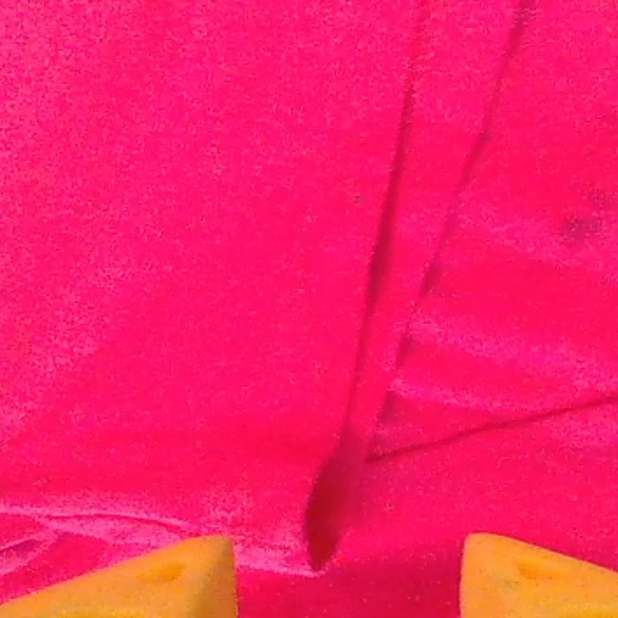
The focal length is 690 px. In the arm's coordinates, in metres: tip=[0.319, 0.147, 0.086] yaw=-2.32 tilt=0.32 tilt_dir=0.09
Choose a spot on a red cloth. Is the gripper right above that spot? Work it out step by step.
Red cloth: at (352, 231)
Going straight down, the gripper lands at: (418, 394)
Offset right in the picture ≈ -0.015 m
Offset up in the picture ≈ 0.037 m
Picture right, in the arm's axes = (cos(yaw), sin(yaw)) = (cos(-2.32), sin(-2.32)) = (-0.681, -0.732)
Picture up, in the arm's axes = (-sin(yaw), cos(yaw)) = (0.732, -0.681)
Move = offset right · picture right + offset up · picture up = -0.015 · (-0.681, -0.732) + 0.037 · (0.732, -0.681) = (0.037, -0.014) m
Target = tip + move = (0.319, 0.147) + (0.037, -0.014) = (0.356, 0.133) m
Length of the move = √(0.037² + (-0.014)²) = 0.040 m
Lined up (within 0.02 m)? 0.040 ≥ 0.02, so no
